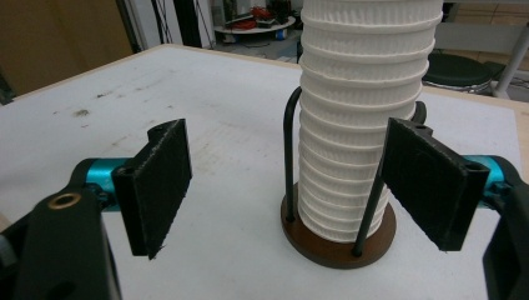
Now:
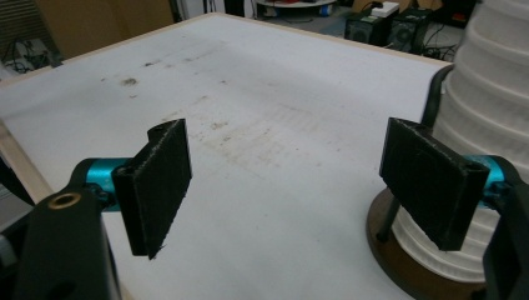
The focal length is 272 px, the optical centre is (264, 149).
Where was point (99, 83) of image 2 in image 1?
[51, 116]
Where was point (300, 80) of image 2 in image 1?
[238, 100]
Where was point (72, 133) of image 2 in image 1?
[24, 163]
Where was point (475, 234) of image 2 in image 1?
[337, 200]
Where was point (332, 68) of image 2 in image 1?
[267, 87]
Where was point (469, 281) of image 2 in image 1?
[349, 241]
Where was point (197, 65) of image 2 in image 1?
[147, 93]
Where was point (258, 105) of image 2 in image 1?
[200, 124]
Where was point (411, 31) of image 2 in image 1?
hidden
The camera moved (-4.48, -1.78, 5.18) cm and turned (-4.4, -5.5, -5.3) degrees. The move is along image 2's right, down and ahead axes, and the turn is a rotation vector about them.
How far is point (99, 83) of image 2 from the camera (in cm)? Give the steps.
Same point in image 1: (51, 116)
Lens distortion: small
With the camera's turn undone = (51, 116) rotated by (4.4, 5.5, 5.3) degrees = (92, 80)
Disparity in x = 92 - 99 = -7 px, too small to triangulate
Depth by eye ≈ 44.5 cm
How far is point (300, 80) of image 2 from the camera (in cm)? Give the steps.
Same point in image 1: (238, 100)
Lens distortion: small
With the camera's turn undone = (238, 100) rotated by (4.4, 5.5, 5.3) degrees = (270, 77)
Disparity in x = 270 - 300 = -30 px
Pixels from centre = 270 - 264 = 6 px
Depth = (focal length × move right - pixels from centre × move ahead) / disparity = (272 × (-4.48) - 6 × 5.18) / (-30) = (-1218.56 - 31.08) / (-30) = -1249.64 / (-30) = 41.7 cm
